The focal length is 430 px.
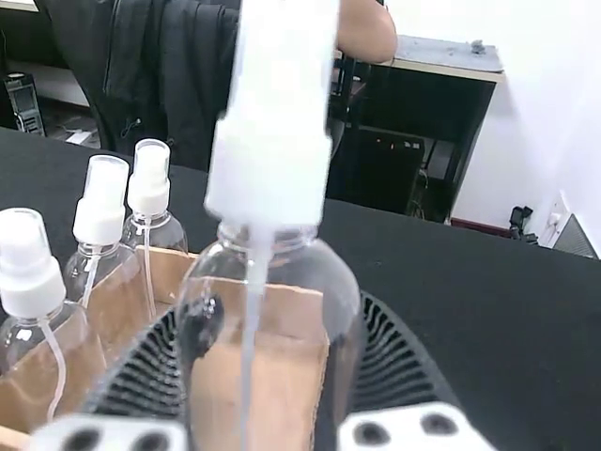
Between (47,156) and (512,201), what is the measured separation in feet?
5.90

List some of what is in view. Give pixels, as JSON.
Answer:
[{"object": "bottle", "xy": [271, 318]}]

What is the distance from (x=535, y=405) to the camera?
27.2 cm

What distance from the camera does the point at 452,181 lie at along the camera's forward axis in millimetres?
1899

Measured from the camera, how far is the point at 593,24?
1.38 metres

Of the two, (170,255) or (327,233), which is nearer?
(170,255)

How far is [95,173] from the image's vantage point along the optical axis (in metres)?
0.20

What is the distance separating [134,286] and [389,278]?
0.21 metres

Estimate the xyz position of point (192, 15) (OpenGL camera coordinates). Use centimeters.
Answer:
(-13.9, 27.6, -58.0)

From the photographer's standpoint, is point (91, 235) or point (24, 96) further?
point (24, 96)

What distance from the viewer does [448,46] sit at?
1751 mm

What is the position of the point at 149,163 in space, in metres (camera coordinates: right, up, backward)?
(-0.076, 0.029, -0.222)

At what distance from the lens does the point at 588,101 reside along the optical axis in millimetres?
1422

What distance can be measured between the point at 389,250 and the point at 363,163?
1460 millimetres

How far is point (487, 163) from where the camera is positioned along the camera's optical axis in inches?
70.92

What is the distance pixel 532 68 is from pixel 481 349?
5.156ft

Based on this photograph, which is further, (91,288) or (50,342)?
(91,288)

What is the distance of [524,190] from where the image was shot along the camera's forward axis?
1789 millimetres
